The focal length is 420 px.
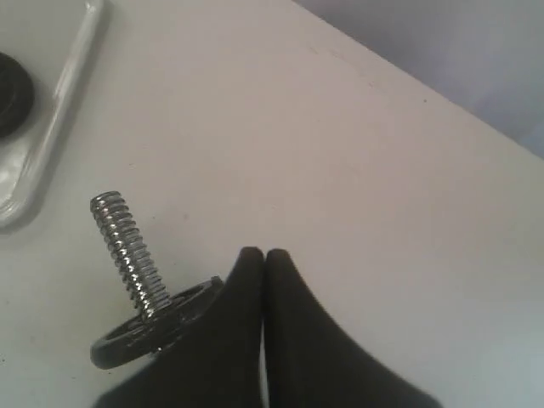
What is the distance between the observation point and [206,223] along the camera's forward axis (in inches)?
14.39

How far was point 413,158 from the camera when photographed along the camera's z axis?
410 millimetres

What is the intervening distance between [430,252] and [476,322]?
6.5 centimetres

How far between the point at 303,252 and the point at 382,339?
92 millimetres

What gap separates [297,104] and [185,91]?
0.114 m

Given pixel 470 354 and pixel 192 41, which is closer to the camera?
pixel 470 354

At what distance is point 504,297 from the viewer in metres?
0.358

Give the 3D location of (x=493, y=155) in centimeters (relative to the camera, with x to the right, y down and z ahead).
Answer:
(22.0, -3.0, 41.8)

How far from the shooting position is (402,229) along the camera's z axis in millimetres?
377

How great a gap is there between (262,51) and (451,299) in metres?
0.304

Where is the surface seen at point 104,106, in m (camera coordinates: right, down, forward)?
(-0.161, -0.076, 0.406)

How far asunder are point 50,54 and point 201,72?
0.150m

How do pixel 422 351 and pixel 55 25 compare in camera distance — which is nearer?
pixel 422 351

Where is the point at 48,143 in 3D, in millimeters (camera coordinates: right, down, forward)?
(-202, -39, 384)

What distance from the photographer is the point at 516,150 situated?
422 mm

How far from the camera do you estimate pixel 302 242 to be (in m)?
0.364

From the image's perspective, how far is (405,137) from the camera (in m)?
0.420

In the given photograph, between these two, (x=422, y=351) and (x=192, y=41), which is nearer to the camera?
(x=422, y=351)

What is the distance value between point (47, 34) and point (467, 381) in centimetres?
50.0

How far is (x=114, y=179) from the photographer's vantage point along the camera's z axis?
1.234ft

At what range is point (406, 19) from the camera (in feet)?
1.313
